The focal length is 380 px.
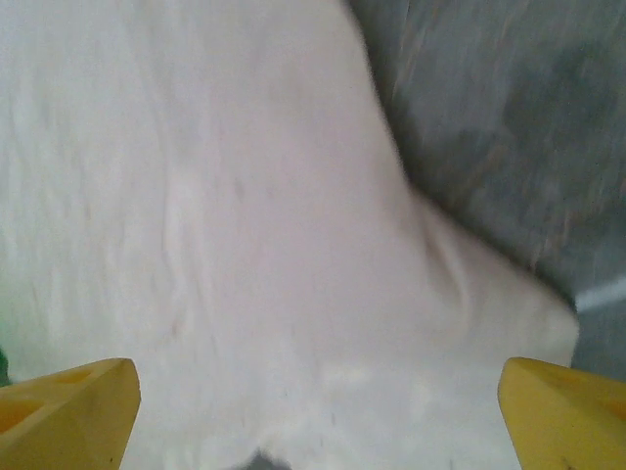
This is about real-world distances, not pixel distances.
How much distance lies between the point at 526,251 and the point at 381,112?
8.3cm

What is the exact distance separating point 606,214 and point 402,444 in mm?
161

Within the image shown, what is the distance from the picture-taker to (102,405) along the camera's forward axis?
7.9 cm

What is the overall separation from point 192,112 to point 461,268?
6.56 inches

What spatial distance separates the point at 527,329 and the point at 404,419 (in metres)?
0.089

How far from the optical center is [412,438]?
0.212 meters

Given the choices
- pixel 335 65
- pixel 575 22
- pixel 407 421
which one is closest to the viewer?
pixel 575 22

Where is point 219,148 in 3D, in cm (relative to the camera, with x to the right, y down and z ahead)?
(-5.5, -4.7, 21.6)

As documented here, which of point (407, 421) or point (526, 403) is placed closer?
point (526, 403)

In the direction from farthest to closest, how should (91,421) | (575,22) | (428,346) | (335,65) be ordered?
(428,346)
(335,65)
(575,22)
(91,421)

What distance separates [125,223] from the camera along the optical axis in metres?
0.285

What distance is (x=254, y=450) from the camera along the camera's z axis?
29.5cm

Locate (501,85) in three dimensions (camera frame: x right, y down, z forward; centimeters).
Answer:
(6.8, -5.4, 13.9)

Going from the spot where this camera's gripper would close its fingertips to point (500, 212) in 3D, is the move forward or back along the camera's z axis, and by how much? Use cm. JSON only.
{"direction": "forward", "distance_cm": 6.0}

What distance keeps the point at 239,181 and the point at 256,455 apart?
21.8cm

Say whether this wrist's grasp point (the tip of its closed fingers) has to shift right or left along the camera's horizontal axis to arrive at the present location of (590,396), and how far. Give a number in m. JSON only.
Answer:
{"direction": "right", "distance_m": 0.050}

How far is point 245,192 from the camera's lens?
0.216m

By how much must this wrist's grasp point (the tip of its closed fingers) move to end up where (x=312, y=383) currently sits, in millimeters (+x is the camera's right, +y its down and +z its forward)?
(-3, 59, 145)

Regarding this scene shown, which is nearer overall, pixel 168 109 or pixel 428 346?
pixel 428 346

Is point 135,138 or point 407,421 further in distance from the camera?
point 135,138

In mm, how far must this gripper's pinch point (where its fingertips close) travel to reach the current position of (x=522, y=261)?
106

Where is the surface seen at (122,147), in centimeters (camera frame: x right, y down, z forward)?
(-13.3, -5.8, 25.9)

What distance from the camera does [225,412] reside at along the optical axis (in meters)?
0.298

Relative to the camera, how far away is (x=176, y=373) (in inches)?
12.45

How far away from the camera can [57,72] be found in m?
0.270

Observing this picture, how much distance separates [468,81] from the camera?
14.4cm

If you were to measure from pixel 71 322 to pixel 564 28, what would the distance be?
454 mm
